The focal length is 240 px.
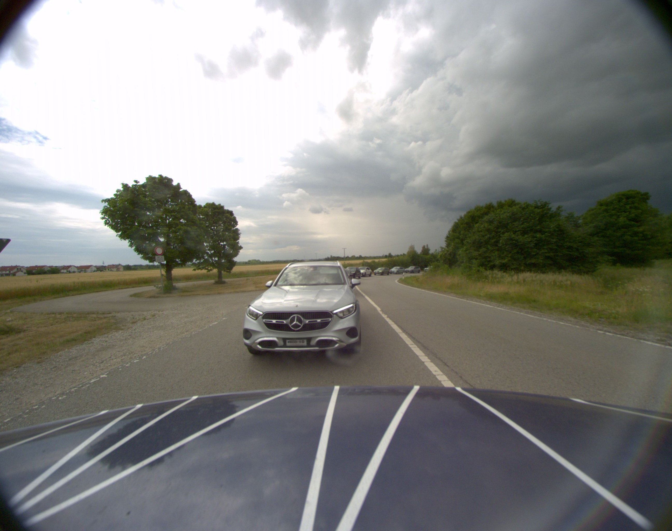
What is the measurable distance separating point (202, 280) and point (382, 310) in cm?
2823

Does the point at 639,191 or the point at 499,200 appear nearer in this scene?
the point at 499,200

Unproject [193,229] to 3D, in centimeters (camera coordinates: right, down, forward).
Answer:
(-1054, -282, 1724)

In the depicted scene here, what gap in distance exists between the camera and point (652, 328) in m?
5.63

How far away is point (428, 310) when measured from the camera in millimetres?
8566

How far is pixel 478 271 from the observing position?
1764 cm

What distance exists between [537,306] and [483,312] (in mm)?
2407

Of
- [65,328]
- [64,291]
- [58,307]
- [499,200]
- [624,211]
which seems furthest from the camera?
[624,211]

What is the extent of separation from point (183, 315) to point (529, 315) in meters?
12.1

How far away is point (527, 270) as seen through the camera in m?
17.7

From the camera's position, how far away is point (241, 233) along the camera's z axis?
25.6 metres

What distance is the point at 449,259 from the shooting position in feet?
91.2

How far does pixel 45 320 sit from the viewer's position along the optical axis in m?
9.25

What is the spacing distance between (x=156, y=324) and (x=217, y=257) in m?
15.5

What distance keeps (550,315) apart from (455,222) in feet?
84.6

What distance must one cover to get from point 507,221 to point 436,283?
8.23 m

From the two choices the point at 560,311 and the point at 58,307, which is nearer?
the point at 560,311

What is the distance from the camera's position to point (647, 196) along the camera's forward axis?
30.8 meters

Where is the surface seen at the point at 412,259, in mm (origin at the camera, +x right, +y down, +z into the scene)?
(22061, -2434, 69311)

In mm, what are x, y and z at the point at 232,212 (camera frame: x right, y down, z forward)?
(-11301, -5990, 25539)

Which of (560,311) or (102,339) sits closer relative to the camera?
(102,339)

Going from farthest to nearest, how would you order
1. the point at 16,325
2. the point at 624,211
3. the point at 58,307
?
the point at 624,211, the point at 58,307, the point at 16,325

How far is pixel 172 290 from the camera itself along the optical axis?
1779 cm
